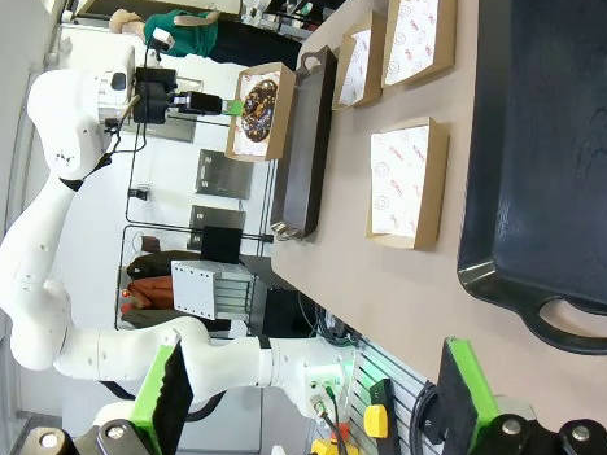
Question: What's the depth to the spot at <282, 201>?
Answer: 1126 millimeters

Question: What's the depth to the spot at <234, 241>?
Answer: 2545 millimeters

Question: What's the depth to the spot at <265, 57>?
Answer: 2923 millimeters

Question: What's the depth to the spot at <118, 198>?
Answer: 4216 millimeters

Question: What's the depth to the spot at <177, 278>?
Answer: 2175 millimeters

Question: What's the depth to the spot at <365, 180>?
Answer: 701 millimeters

